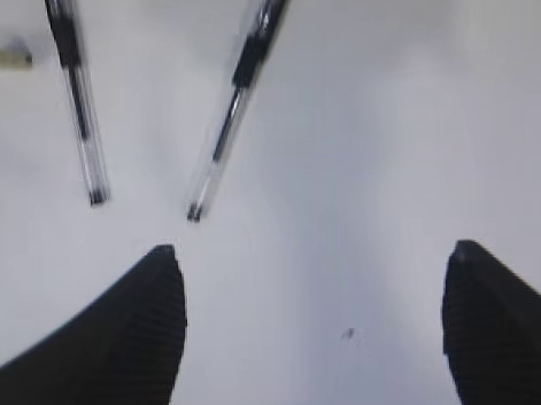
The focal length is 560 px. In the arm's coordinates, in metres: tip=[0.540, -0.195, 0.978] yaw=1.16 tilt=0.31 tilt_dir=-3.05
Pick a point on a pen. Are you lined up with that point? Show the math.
Pen: pixel (257, 45)
Going straight down, the gripper lands at: (356, 135)
Gap right in the image: about -0.054 m
Gap up in the image: about 0.049 m
Image right, in the arm's axes = (cos(yaw), sin(yaw)) = (cos(1.16), sin(1.16)) = (0.399, 0.917)
Image up, in the arm's axes = (-sin(yaw), cos(yaw)) = (-0.917, 0.399)
Move = gap right * image right + gap up * image up = -0.054 * (0.399, 0.917) + 0.049 * (-0.917, 0.399) = (-0.066, -0.030) m
Goal = tip + move = (0.540, -0.195) + (-0.066, -0.030) = (0.474, -0.225) m
Length of the move = sqrt((-0.066)^2 + (-0.030)^2) = 0.072 m
Lined up (within 0.02 m)? 0.072 >= 0.02, so no
